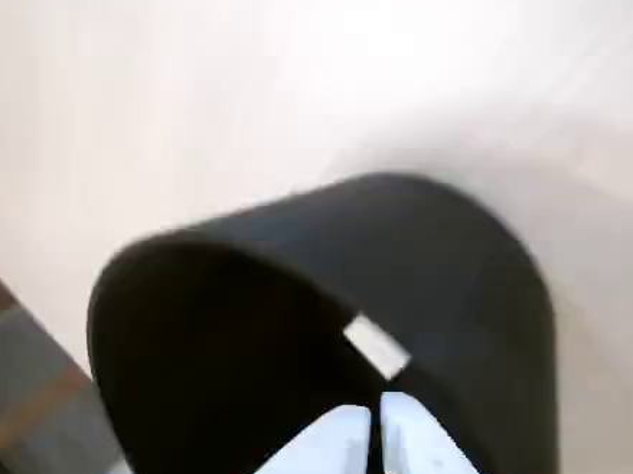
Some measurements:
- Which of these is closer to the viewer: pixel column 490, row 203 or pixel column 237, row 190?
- pixel column 490, row 203
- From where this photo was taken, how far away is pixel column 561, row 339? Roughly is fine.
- about 22 cm
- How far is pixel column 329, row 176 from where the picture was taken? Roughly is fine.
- about 25 cm
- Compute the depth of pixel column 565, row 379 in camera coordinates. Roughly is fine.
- about 22 cm
